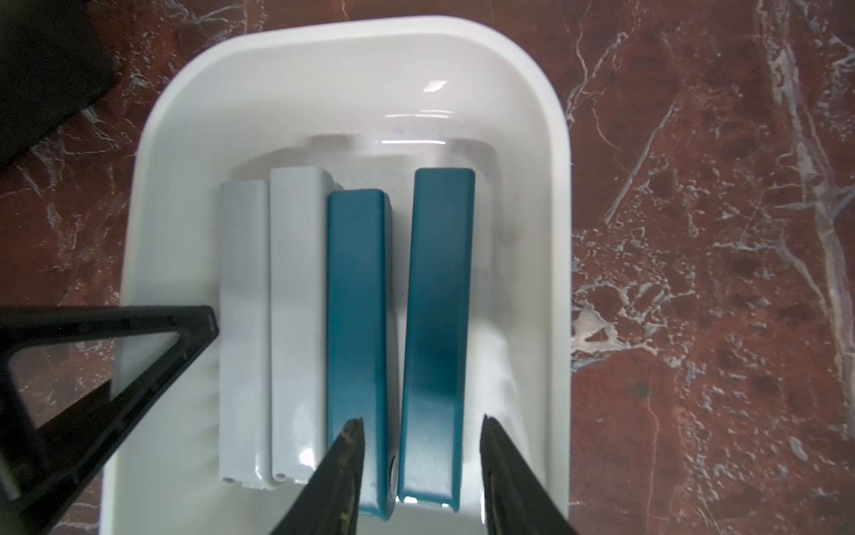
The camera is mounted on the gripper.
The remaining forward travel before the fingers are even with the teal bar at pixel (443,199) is 6.7 cm.
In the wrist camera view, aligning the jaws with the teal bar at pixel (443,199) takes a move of 0.9 cm right and 5.3 cm up.
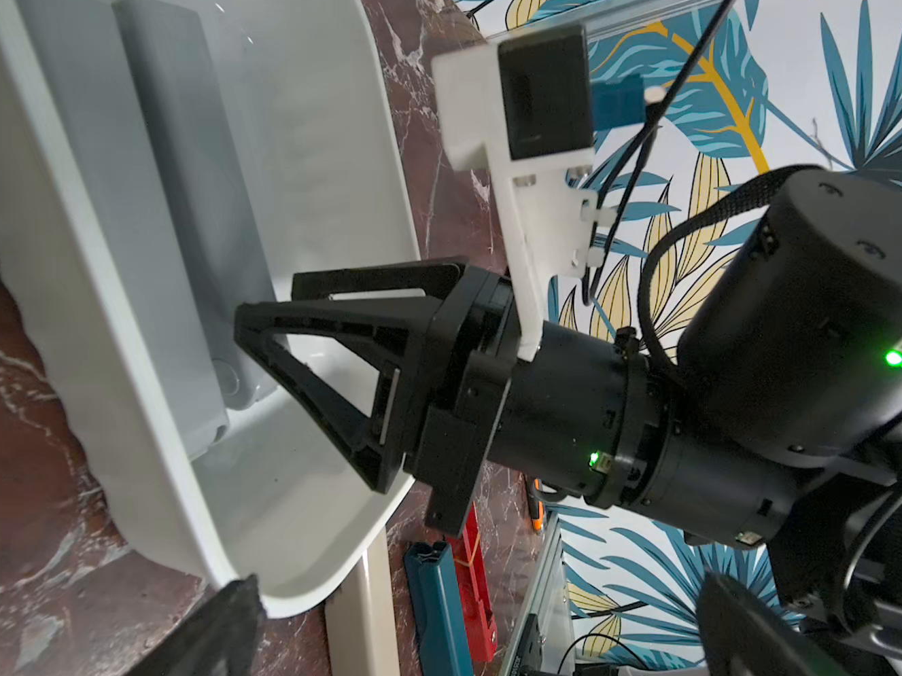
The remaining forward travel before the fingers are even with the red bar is 21.1 cm.
